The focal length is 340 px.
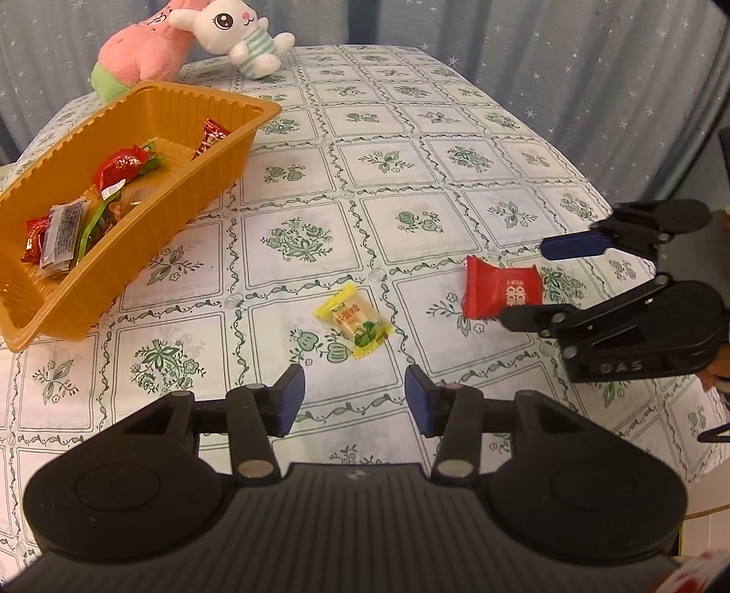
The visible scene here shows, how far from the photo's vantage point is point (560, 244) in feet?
0.698

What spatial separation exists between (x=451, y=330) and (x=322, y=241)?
115 mm

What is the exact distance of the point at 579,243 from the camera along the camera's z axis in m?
0.201

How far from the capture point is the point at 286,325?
212mm

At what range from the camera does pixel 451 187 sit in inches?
12.13

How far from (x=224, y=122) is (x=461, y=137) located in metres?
0.266

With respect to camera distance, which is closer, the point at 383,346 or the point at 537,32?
the point at 383,346

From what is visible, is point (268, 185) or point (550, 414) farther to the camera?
point (268, 185)

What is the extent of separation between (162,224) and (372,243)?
0.159m

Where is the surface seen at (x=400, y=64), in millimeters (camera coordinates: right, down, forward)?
(80, -405, 513)

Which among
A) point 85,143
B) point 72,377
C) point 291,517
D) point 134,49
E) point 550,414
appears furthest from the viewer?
point 134,49

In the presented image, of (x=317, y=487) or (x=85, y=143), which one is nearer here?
(x=317, y=487)

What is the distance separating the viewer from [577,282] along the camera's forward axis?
25.1cm

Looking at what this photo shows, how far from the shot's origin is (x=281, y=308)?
0.219 metres

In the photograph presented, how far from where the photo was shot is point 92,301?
17.8cm

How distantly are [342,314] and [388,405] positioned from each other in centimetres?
6.2

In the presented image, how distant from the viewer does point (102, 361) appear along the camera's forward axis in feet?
0.597

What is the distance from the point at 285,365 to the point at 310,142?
23.8 cm

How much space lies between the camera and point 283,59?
0.491 meters

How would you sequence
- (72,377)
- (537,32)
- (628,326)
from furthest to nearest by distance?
(537,32) → (72,377) → (628,326)

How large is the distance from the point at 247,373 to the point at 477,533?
17.2 centimetres

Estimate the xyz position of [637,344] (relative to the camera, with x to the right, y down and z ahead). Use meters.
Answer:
(0.126, 0.025, 0.112)

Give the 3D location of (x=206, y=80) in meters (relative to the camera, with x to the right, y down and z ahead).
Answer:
(-0.244, -0.339, 0.441)
